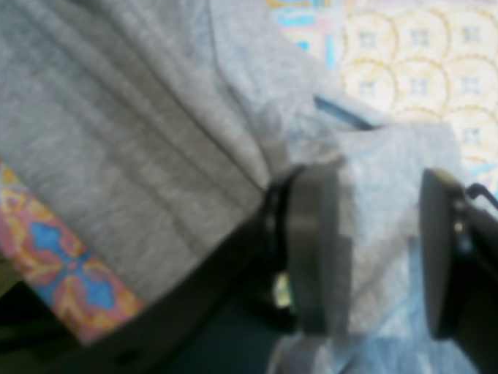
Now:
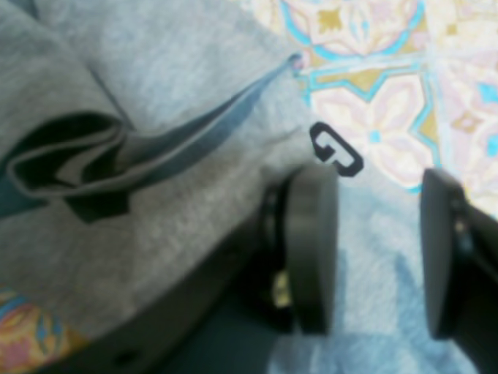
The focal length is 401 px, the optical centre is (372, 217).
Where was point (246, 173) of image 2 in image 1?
hidden
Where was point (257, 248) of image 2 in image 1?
on the gripper
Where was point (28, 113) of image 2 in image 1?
hidden
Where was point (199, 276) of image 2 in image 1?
on the gripper
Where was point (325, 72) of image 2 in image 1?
out of view
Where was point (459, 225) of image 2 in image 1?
on the gripper
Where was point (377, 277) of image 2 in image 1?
out of view
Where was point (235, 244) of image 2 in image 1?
on the gripper
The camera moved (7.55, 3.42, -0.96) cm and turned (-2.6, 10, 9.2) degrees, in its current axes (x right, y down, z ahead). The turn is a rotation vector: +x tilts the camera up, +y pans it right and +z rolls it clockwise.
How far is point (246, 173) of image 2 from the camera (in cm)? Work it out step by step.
In image 1: hidden, so can't triangulate
Estimated depth ~ 18.7 cm
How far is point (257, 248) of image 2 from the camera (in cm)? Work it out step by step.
In image 1: it moves with the camera, so can't triangulate
Estimated depth ~ 8.6 cm
